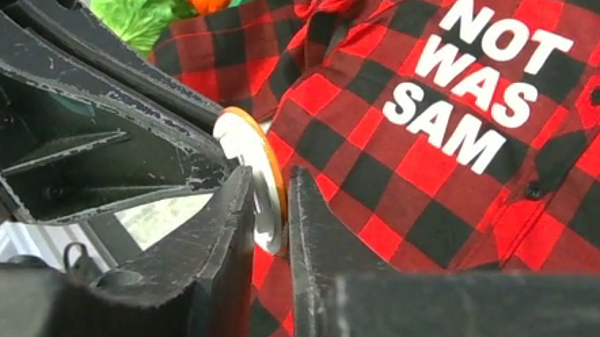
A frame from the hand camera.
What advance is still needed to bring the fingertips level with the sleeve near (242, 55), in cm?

About 33 centimetres, forward only.

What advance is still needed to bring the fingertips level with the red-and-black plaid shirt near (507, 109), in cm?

About 19 centimetres, forward only.

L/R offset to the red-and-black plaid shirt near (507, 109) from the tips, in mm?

172 millimetres to the right or so.

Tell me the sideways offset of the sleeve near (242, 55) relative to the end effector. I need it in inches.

Roughly 2 inches to the left for the sleeve near (242, 55).

